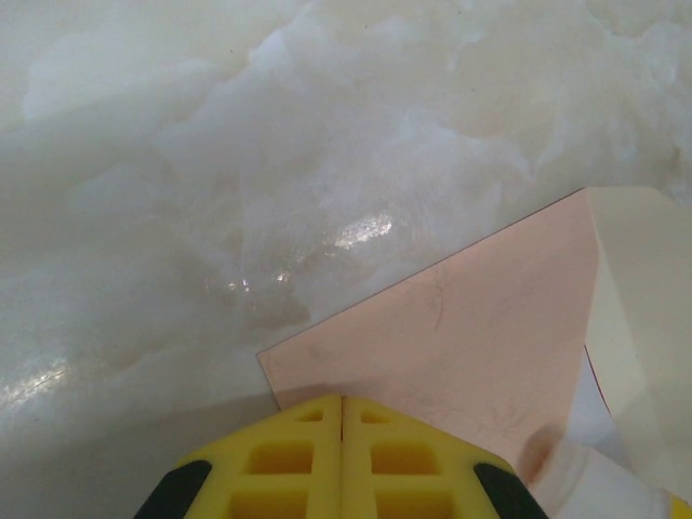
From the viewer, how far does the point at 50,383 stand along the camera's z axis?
0.247ft

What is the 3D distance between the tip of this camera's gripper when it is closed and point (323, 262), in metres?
0.04

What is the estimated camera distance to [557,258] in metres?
0.12

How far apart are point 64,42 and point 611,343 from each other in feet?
0.53

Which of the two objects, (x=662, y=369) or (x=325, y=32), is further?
(x=662, y=369)

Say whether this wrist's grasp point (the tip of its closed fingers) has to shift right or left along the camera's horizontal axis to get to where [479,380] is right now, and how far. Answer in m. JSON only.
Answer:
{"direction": "right", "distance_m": 0.036}

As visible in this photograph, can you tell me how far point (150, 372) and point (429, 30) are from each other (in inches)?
4.19

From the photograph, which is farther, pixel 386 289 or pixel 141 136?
pixel 386 289

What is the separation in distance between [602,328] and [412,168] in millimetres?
81

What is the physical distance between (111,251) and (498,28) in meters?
0.12

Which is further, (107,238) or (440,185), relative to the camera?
(440,185)

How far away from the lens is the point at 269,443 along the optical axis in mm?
72

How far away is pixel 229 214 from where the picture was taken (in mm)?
89

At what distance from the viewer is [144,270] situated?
0.269 ft

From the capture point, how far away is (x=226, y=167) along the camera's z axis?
0.09 m

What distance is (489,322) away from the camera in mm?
114

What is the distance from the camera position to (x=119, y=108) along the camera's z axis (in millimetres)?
81

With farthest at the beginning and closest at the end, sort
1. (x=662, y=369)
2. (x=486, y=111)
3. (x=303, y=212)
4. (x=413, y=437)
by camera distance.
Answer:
(x=662, y=369), (x=486, y=111), (x=303, y=212), (x=413, y=437)

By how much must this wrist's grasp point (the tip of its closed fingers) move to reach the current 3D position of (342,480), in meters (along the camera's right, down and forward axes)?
(0.000, -0.003, -0.033)

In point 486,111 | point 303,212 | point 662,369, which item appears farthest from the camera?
point 662,369

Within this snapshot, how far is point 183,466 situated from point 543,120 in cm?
12.9

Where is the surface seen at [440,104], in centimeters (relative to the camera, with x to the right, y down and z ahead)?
(2.7, -4.2, 11.2)

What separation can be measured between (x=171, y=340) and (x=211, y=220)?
0.03m

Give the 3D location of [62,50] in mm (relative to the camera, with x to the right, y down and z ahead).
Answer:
(-51, -39, 78)

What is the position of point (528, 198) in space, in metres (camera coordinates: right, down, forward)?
(0.055, -0.019, 0.123)

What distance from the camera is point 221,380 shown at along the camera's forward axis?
87 millimetres

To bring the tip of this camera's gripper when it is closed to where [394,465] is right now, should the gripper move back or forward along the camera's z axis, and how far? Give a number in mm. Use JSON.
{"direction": "back", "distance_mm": 20}
